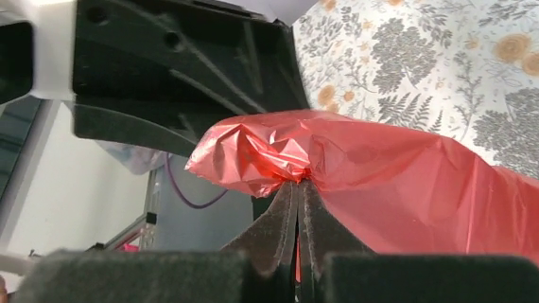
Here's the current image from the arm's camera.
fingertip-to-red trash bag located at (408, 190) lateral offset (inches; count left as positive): -2.0
